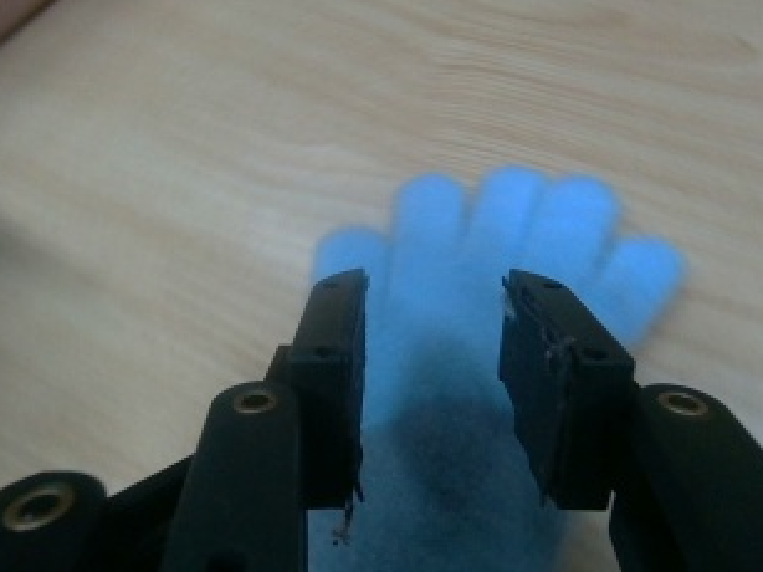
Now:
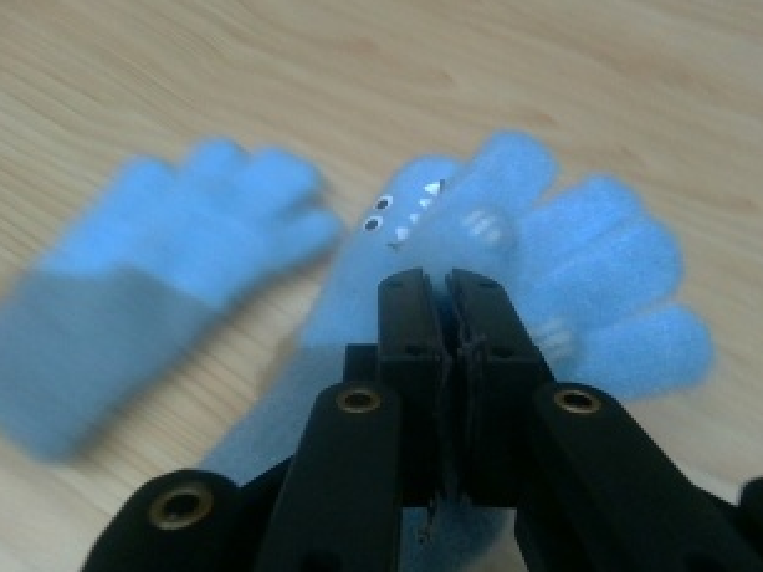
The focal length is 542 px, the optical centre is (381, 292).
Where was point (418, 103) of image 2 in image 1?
[721, 88]
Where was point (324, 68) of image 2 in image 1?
[568, 56]
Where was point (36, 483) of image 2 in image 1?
out of view
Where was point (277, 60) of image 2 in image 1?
[499, 54]
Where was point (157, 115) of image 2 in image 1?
[366, 149]
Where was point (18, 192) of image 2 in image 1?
[213, 281]
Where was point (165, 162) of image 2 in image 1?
[403, 217]
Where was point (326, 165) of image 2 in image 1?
[628, 194]
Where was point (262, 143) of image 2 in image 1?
[523, 172]
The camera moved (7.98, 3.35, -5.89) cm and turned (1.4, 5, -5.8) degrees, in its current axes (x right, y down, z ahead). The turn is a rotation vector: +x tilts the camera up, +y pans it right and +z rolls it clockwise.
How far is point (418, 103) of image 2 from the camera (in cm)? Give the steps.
Match in image 1: (721, 88)
Lens distortion: small
Without the rotation = (721, 88) rotated by (-1.4, -5, 5.8) degrees = (673, 144)
Shift in x = 673 - 418 = 255 px
Pixels from centre = 673 - 381 = 292 px
Depth = (focal length * move right - pixels from centre * move ahead) / shift = (542 * 7.98 - 292 * (-5.89)) / 255 = (4325.16 - (-1719.88)) / 255 = 6045.04 / 255 = 23.7 cm
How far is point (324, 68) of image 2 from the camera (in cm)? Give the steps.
Match in image 1: (568, 56)
Lens distortion: small
Without the rotation = (568, 56) rotated by (-1.4, -5, 5.8) degrees = (536, 95)
Shift in x = 536 - 324 = 212 px
Pixels from centre = 536 - 381 = 155 px
Depth = (focal length * move right - pixels from centre * move ahead) / shift = (542 * 7.98 - 155 * (-5.89)) / 212 = (4325.16 - (-912.95)) / 212 = 5238.11 / 212 = 24.7 cm
